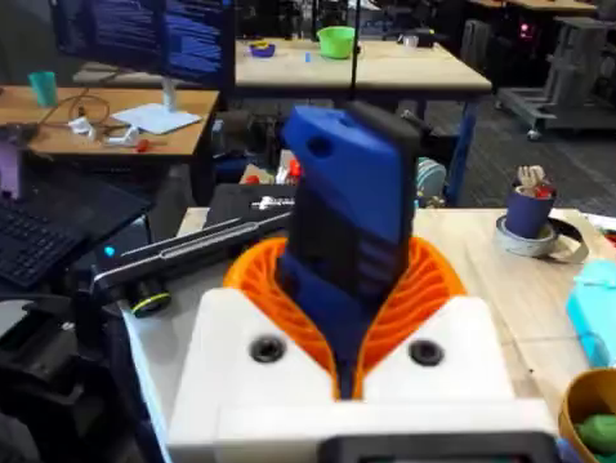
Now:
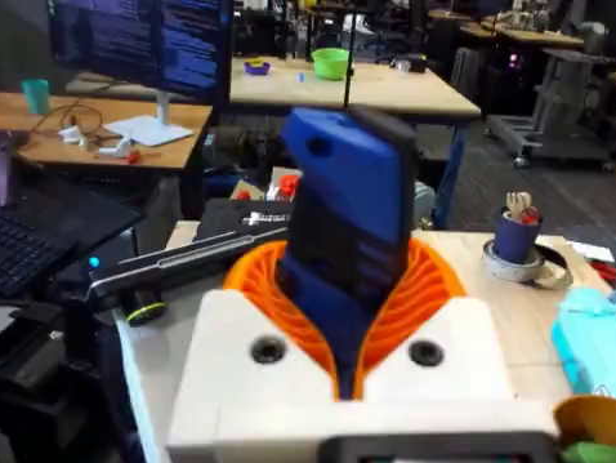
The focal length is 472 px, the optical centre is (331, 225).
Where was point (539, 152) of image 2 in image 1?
[552, 124]
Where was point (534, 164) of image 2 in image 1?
[547, 136]
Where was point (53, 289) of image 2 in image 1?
[69, 279]
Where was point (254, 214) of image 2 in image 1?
[263, 198]
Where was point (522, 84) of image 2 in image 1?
[534, 54]
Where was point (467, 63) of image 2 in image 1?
[476, 36]
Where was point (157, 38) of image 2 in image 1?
[161, 24]
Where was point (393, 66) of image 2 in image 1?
[401, 42]
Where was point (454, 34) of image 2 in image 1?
[462, 6]
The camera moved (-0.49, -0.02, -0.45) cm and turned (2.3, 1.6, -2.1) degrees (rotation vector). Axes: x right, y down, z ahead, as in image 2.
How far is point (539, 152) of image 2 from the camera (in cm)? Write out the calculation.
Match in image 1: (552, 124)
Lens distortion: small
Without the rotation = (552, 124) rotated by (-2.3, -1.6, 2.1) degrees = (538, 153)
Shift in x = 538 - 539 = -1 px, too small to triangulate
Estimated depth: about 363.5 cm
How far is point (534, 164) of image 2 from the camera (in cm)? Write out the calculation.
Match in image 1: (547, 136)
Lens distortion: small
Without the rotation = (547, 136) rotated by (-2.3, -1.6, 2.1) degrees = (533, 164)
Shift in x = 533 - 534 = -1 px, too small to triangulate
Estimated depth: about 374.2 cm
